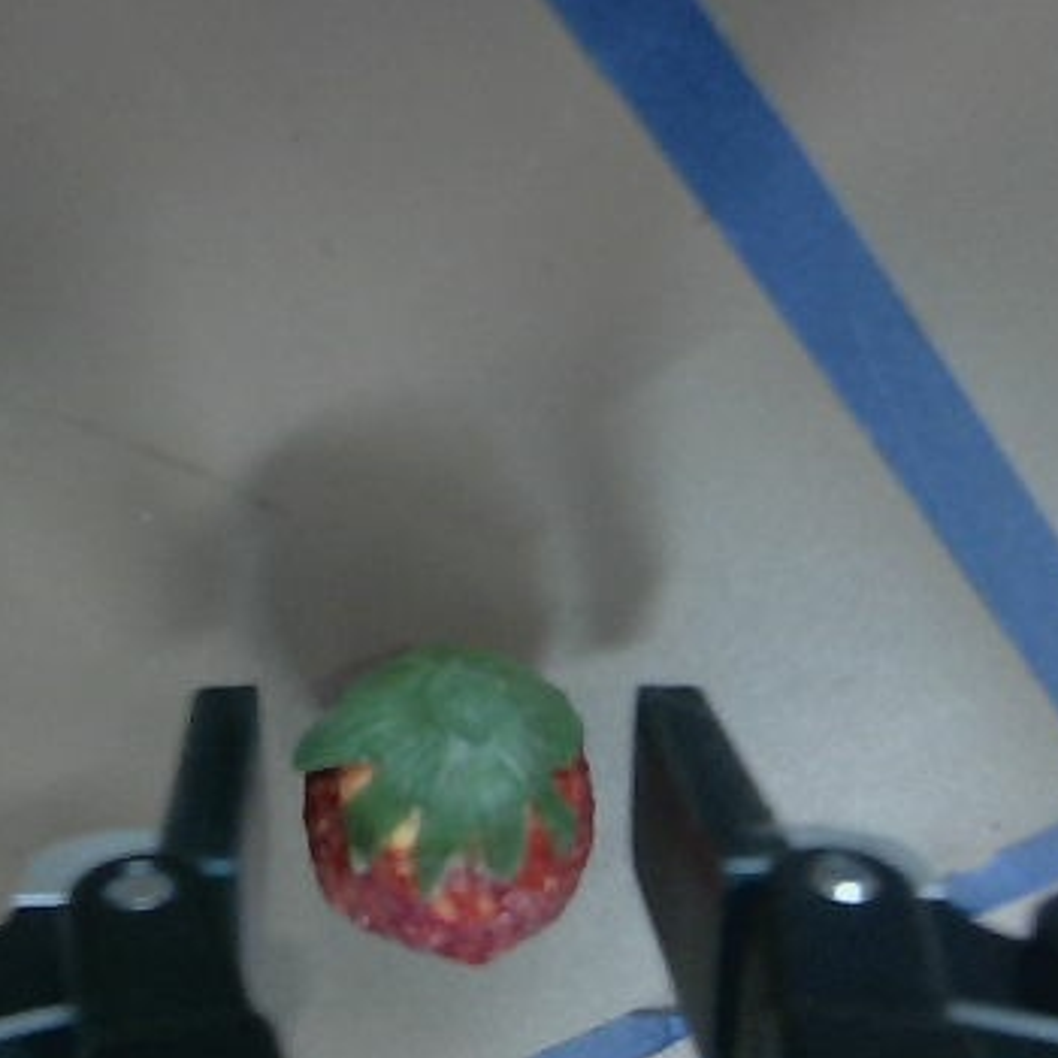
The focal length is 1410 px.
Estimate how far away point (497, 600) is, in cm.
15.3
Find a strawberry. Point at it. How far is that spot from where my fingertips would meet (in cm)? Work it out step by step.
Where the fingertips would meet: pixel (448, 771), depth ≈ 15.9 cm
Strawberry: pixel (448, 787), depth ≈ 14.0 cm
Forward = object depth − fingertip depth = 14.0 − 15.9 = -1.9 cm
Right of the fingertips ≈ -0.1 cm
Down from the fingertips ≈ -0.3 cm
Straight-line distance = √(forward² + right² + down²) = √((-1.9)² + (-0.1)² + (-0.3)²) = 1.9 cm
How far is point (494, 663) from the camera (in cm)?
15.0
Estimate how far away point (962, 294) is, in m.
0.133
